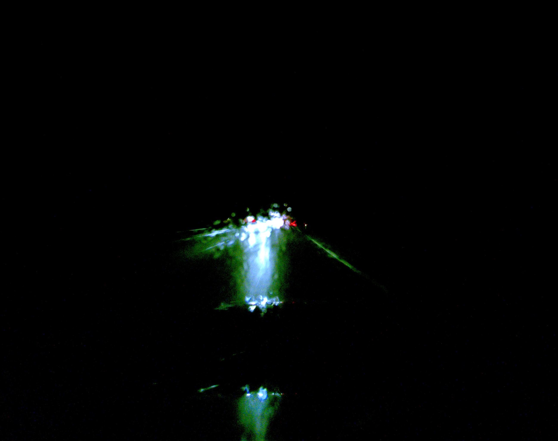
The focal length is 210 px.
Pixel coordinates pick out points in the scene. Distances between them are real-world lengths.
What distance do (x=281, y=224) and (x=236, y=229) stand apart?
6.12 m

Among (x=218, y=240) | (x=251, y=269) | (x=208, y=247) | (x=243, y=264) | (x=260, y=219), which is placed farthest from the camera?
(x=260, y=219)

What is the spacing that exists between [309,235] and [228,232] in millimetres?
11357

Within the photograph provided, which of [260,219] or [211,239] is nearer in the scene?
[211,239]

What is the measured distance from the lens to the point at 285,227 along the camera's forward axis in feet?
94.5

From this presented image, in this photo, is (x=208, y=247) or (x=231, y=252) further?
(x=208, y=247)

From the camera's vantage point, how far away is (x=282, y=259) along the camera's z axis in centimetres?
767

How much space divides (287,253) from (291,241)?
5.09m

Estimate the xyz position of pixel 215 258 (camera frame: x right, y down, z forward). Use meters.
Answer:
(-2.62, 1.50, 8.13)

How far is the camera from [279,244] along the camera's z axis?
1182 centimetres

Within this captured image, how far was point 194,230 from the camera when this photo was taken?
17.6 metres

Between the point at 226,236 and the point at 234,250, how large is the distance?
32.1ft

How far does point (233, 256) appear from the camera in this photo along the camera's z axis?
847 centimetres

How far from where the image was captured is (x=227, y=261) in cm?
724

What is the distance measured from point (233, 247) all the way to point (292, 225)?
17.8 meters

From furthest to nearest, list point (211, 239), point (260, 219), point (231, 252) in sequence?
point (260, 219) > point (211, 239) > point (231, 252)

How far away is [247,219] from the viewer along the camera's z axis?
46989 millimetres

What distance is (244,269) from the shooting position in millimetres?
6273

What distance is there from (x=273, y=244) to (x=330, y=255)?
4485 millimetres

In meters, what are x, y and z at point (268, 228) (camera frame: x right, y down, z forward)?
(-1.94, 1.26, 28.63)

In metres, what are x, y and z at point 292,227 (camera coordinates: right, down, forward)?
(1.32, 1.19, 28.80)

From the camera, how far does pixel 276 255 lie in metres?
8.63

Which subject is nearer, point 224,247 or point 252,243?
point 224,247
